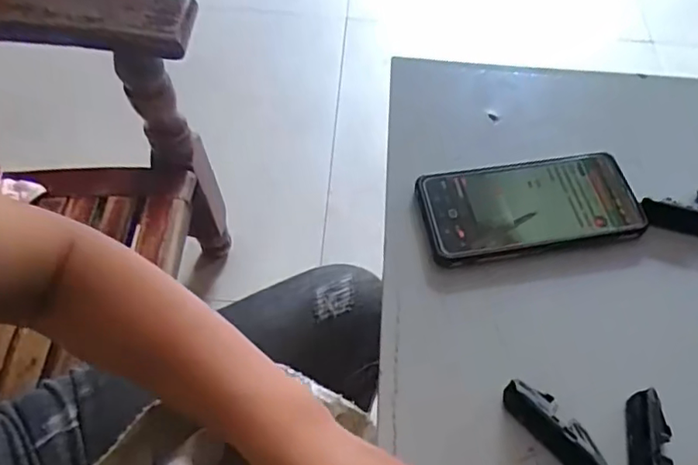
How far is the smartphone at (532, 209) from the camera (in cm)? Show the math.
Opposite edges: (424, 226), (634, 193)
Actual size parallel to the image plane ≈ 16.3 cm
Size in pixels = √((634 - 424)² + (226 - 193)²) = 213 px
Focal length ≈ 570 px
Depth = focal length · actual size / size in pixels = 570 · 16.3 / 213 = 43.6 cm
